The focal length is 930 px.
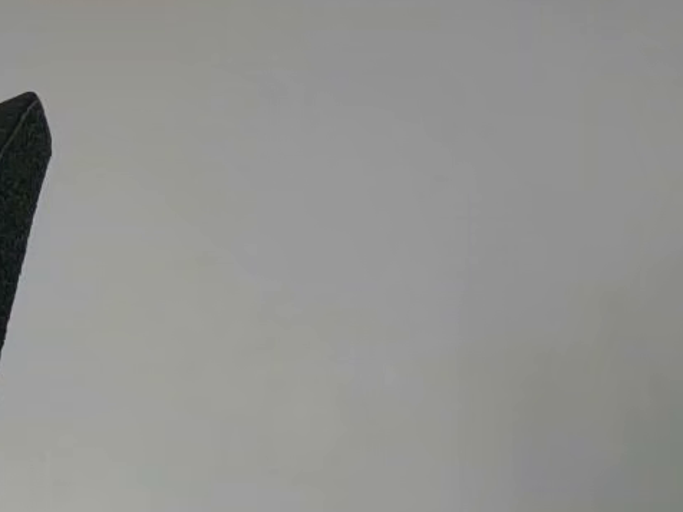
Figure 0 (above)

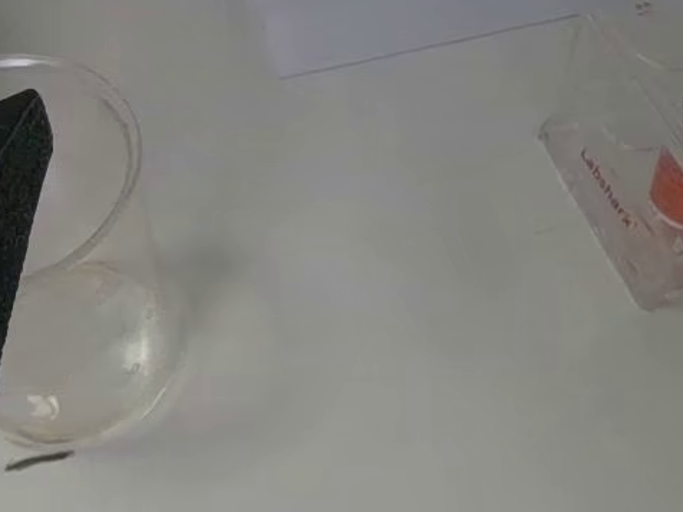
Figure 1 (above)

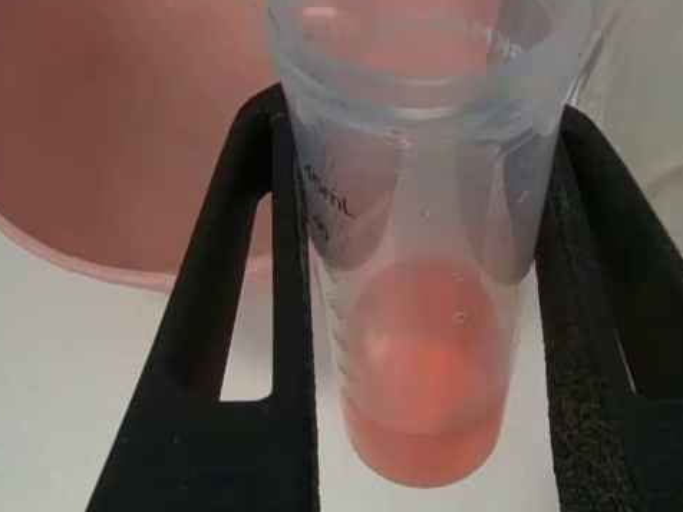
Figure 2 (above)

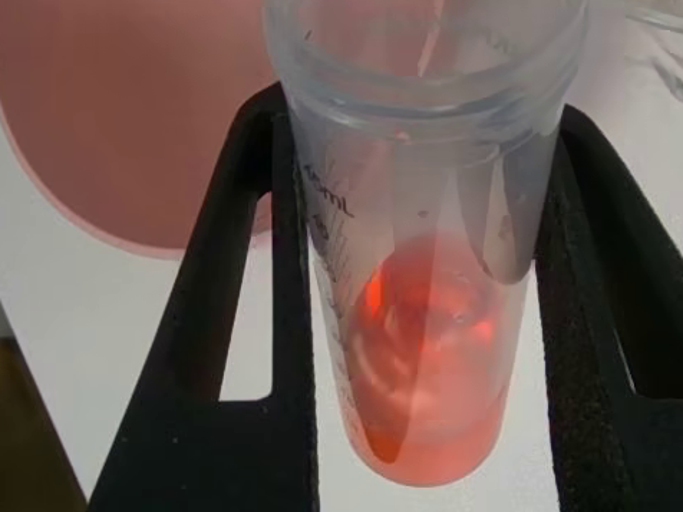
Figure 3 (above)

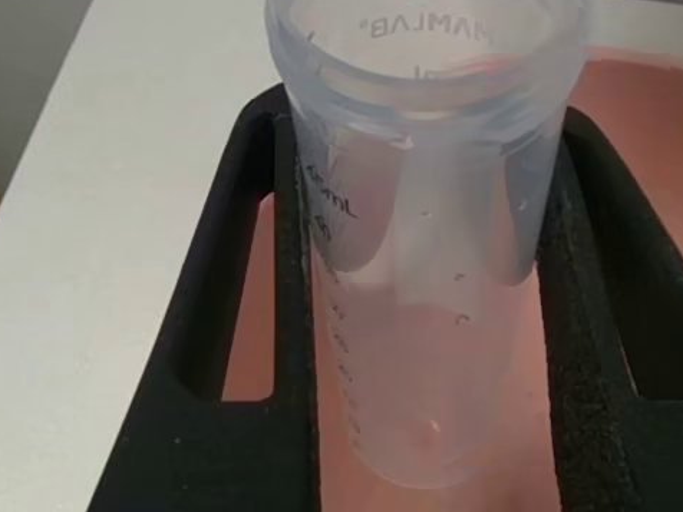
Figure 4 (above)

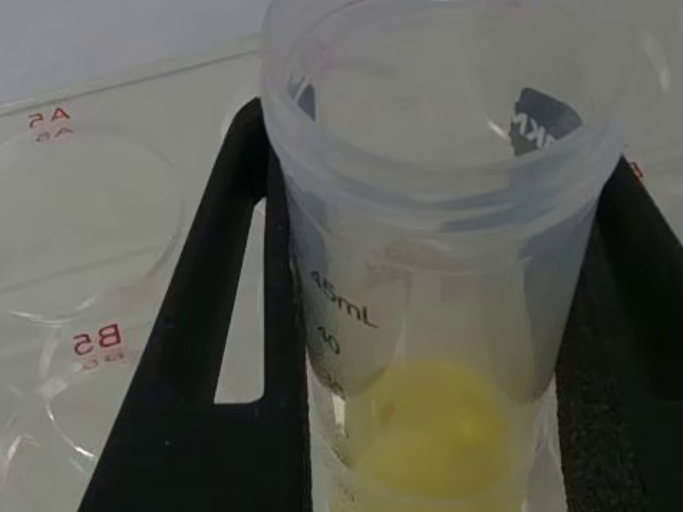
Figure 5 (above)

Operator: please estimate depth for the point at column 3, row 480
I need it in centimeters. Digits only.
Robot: 18.0
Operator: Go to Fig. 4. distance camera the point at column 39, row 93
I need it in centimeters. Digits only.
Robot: 53.9
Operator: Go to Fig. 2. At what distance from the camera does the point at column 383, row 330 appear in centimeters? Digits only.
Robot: 12.6
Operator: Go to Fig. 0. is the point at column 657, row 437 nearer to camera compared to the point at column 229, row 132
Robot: yes
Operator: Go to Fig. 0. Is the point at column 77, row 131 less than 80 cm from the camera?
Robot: yes
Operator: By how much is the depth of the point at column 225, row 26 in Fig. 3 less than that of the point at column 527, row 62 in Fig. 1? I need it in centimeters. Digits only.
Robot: 10.2
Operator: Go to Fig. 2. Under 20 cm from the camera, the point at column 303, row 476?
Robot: yes
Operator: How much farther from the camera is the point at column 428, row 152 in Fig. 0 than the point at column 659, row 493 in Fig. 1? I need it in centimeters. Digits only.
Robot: 5.7
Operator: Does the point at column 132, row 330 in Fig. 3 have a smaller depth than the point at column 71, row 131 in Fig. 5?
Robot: no
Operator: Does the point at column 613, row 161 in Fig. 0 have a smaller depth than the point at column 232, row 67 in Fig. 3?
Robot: no
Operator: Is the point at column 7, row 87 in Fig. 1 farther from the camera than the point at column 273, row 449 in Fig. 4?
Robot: yes
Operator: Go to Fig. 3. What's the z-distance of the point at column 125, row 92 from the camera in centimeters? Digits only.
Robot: 29.7
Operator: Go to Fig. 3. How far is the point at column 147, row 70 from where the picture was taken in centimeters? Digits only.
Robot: 30.3
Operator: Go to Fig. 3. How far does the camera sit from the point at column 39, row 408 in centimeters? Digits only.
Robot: 137.9
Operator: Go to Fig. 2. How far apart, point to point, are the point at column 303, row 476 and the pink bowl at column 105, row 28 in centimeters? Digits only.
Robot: 23.6
